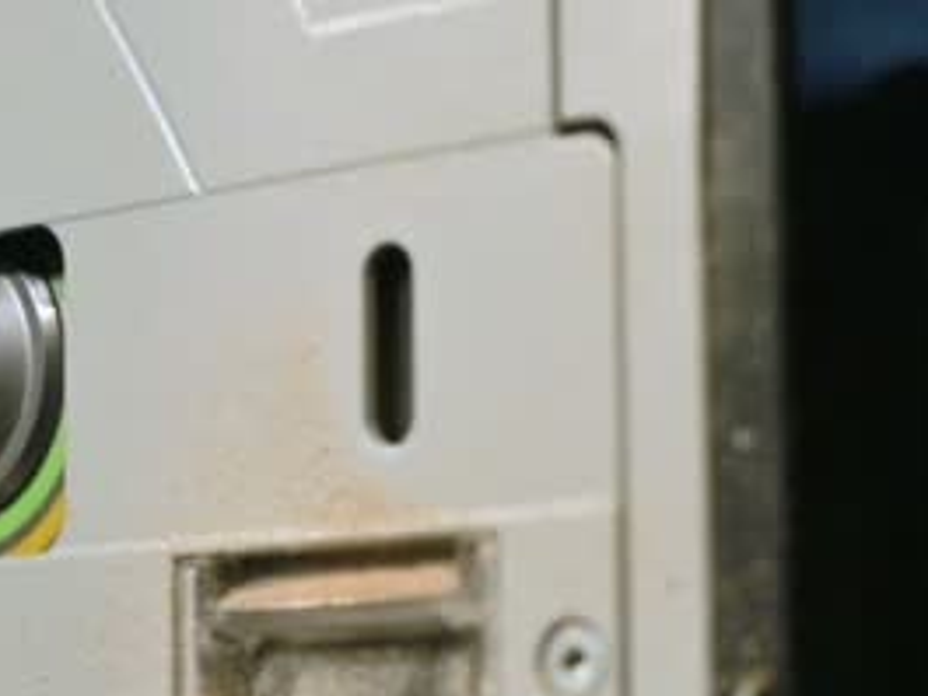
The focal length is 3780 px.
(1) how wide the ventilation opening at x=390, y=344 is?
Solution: about 0.5cm
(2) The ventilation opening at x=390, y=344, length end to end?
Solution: about 2.4cm
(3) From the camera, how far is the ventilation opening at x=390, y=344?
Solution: about 45.5cm
